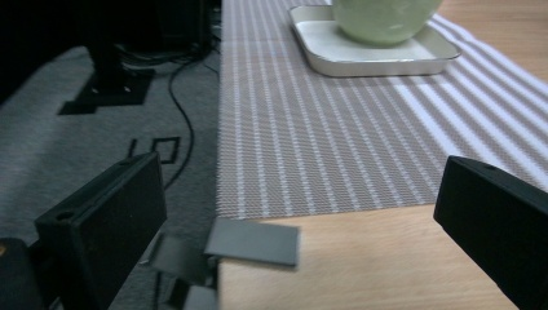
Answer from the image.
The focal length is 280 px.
> please estimate depth for the spot at (x=25, y=91)
Round it.
1.3 metres.
> Is the spot at (x=266, y=225) less than 0.07 metres out from the lens? (yes/no)
No.
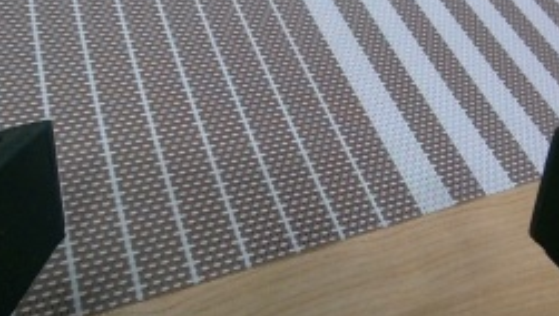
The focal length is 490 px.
> Is the spot at (x=508, y=314) less than 0.06 metres out from the lens? (yes/no)
No.
